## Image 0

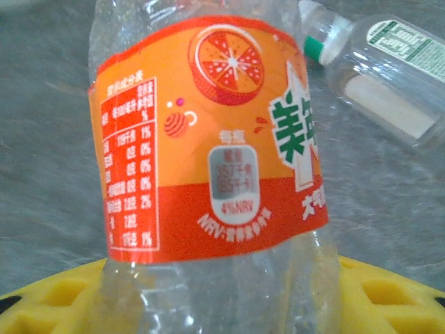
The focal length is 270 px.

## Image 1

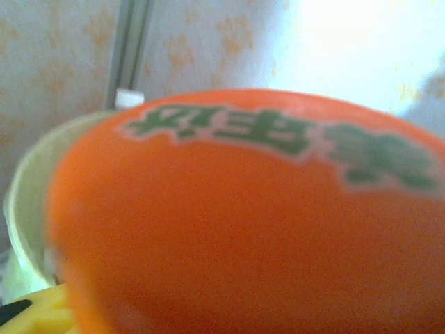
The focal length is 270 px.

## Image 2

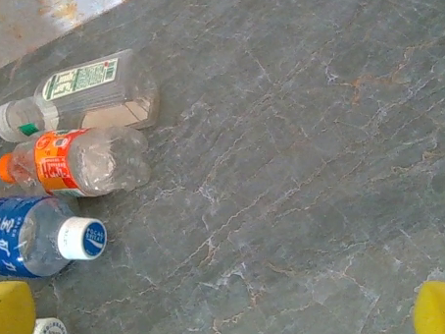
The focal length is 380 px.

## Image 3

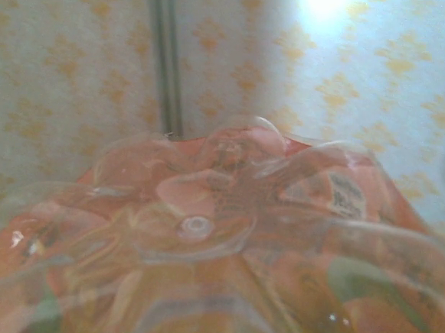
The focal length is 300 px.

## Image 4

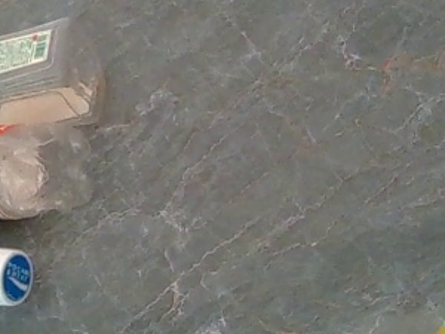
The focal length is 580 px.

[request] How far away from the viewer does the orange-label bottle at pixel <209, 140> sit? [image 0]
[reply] 59 mm.
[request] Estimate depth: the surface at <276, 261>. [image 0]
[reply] 60 mm or so.
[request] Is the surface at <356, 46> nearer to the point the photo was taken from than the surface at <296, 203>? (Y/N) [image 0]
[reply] N
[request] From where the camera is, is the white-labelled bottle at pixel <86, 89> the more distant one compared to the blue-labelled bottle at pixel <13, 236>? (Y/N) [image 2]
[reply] Y
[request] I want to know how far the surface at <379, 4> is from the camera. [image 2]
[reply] Roughly 338 mm.
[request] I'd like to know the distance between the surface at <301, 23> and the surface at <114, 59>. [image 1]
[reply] It's about 280 mm.
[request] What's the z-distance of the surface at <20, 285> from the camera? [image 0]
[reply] Approximately 216 mm.
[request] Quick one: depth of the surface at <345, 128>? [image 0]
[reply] The depth is 235 mm.
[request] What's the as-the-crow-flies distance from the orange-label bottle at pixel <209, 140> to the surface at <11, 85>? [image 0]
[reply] ~361 mm
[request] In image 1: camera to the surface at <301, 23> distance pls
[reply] The camera is 320 mm from the surface at <301, 23>.
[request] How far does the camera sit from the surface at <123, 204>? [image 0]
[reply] Depth: 62 mm.
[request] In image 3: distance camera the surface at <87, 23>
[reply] The depth is 392 mm.
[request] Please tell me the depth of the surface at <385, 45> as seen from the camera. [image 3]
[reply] The surface at <385, 45> sits about 389 mm away.
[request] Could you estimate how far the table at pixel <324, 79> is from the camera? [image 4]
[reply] 353 mm, roughly.
